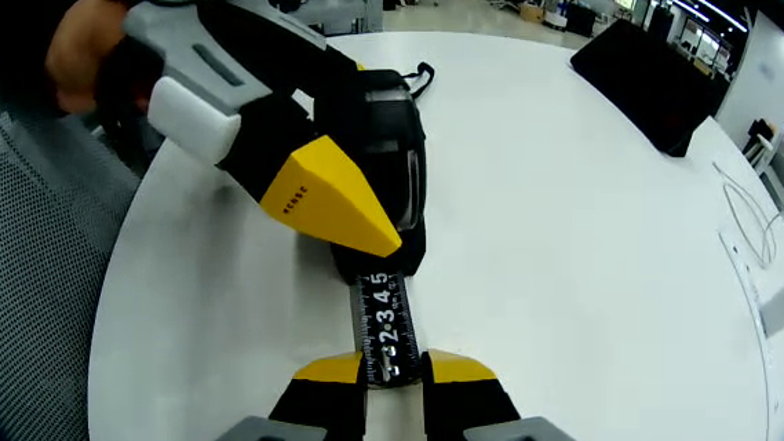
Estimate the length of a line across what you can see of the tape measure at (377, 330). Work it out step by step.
Physical size ≈ 2.4 cm
Edges: (356, 335), (412, 324)
Size in pixels = sqrt((412 - 356)^2 + (335 - 324)^2) = 57 px
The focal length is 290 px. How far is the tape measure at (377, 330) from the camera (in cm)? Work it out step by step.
Depth = focal length * physical size / size in pixels = 290 * 2.4 / 57 = 12.2 cm
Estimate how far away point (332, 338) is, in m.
0.131
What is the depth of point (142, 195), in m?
0.193
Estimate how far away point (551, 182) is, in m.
0.195
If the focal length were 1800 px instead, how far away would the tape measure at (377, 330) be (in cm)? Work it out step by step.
Depth = focal length * physical size / size in pixels = 1800 * 2.4 / 57 = 75.8 cm
